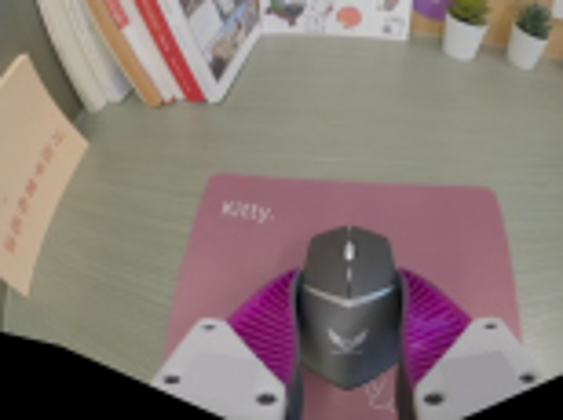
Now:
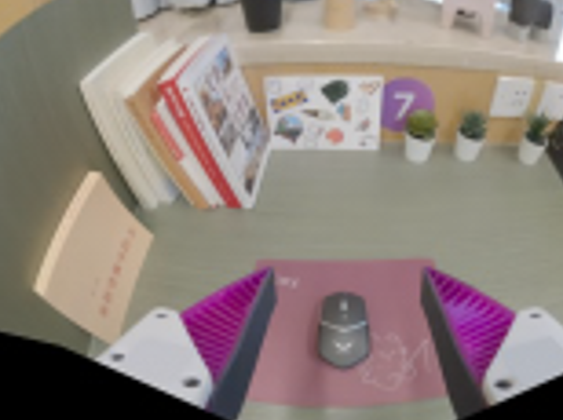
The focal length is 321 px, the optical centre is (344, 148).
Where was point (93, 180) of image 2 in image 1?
[17, 64]
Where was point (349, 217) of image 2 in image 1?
[364, 118]
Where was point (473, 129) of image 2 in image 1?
[534, 24]
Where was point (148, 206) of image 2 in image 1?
[93, 109]
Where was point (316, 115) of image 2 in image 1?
out of view
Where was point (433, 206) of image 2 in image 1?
[487, 115]
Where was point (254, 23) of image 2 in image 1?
out of view
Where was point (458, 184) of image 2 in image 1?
[517, 93]
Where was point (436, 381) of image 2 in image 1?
hidden
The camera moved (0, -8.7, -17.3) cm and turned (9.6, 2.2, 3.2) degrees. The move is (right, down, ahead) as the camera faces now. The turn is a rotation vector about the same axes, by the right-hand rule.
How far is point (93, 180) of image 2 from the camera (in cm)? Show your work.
In image 1: (17, 64)
Lens distortion: too large to triangulate
Depth by eye: about 35.0 cm
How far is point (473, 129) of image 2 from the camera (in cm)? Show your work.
In image 1: (534, 24)
Lens distortion: too large to triangulate
Depth by eye: about 57.7 cm
